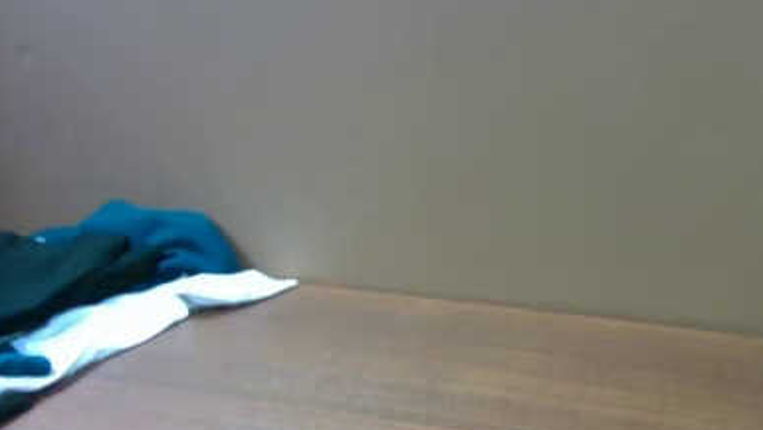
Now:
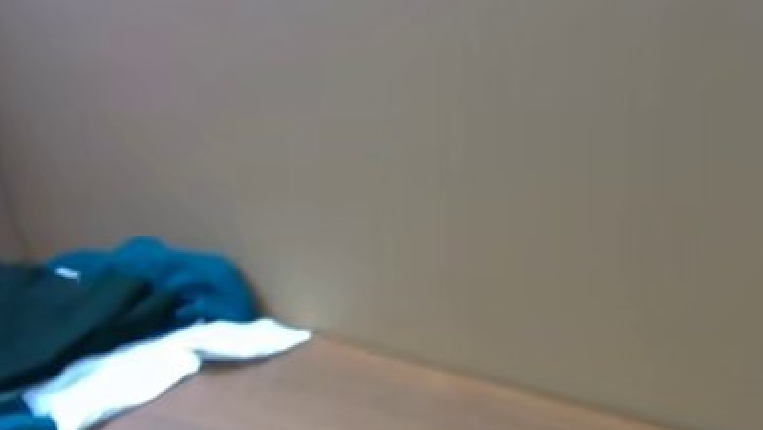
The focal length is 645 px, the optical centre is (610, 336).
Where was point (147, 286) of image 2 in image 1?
[127, 242]
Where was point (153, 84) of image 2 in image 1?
[113, 38]
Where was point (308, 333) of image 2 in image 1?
[293, 282]
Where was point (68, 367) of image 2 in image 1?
[55, 317]
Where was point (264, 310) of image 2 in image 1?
[247, 261]
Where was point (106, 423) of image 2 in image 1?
[99, 362]
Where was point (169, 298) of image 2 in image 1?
[150, 252]
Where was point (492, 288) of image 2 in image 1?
[472, 202]
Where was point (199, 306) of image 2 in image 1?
[180, 259]
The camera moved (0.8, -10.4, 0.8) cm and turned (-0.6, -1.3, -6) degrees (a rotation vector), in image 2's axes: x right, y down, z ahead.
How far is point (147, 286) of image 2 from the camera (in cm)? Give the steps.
Same point in image 1: (127, 242)
Lens distortion: small
Corrected for the turn = (127, 242) rotated by (0.6, 1.3, 6) degrees = (161, 188)
Parallax in y = 188 − 286 = -98 px
Pixels from centre = 188 − 336 = -148 px
Depth = (focal length × move down − pixels from centre × move ahead) ÷ parallax = (645 × (-10.4) − (-148) × 0.8) ÷ (-98) = (-6708 − (-118.4)) ÷ (-98) = -6589.6 ÷ (-98) = 67.2 cm
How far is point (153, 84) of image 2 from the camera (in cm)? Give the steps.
Same point in image 1: (113, 38)
Lens distortion: small
Corrected for the turn = (113, 38) rotated by (0.6, 1.3, 6) degrees = (167, -14)
Parallax in y = -14 − 84 = -98 px
Pixels from centre = -14 − 336 = -350 px
Depth = (focal length × move down − pixels from centre × move ahead) ÷ parallax = (645 × (-10.4) − (-350) × 0.8) ÷ (-98) = (-6708 − (-280)) ÷ (-98) = -6428 ÷ (-98) = 65.6 cm
